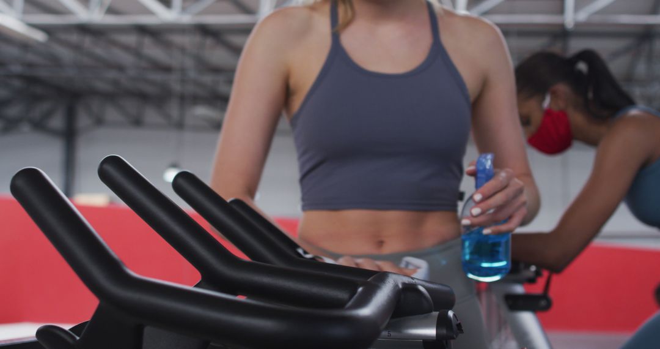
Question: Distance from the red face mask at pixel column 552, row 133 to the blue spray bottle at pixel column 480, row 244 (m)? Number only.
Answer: 0.97

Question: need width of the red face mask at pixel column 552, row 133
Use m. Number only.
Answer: 0.11

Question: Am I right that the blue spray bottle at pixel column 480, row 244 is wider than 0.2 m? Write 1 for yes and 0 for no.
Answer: 0

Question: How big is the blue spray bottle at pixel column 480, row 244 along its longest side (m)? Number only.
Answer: 0.18

